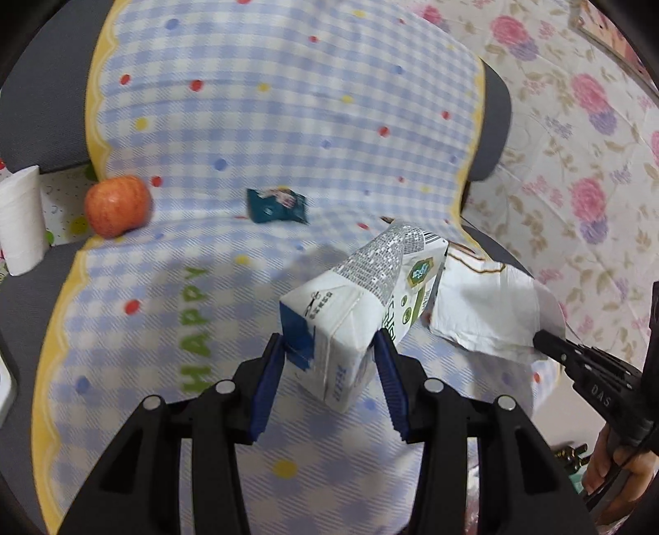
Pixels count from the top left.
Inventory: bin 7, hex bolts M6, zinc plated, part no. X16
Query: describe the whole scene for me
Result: A black two-finger gripper is at a white printed carton lying on a blue and white checkered cloth with colored dots and a yellow border. A red apple, a small dark teal wrapped item and a folded white piece with a brown trim line are also on the cloth, with a white roll off to the left. Floral wallpaper is behind, and a hand is holding another black gripper at the right.
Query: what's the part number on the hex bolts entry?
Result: The part number is X16.
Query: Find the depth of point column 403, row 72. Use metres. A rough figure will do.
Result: 0.25
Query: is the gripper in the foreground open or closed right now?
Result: It's partly open, with a gap between the two fingertips.
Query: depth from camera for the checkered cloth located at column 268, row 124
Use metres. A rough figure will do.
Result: 0.24
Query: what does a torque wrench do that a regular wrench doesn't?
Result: It lets you tighten a fastener to a specific set torque.
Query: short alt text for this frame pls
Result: Gripper reaching for a carton on checkered cloth
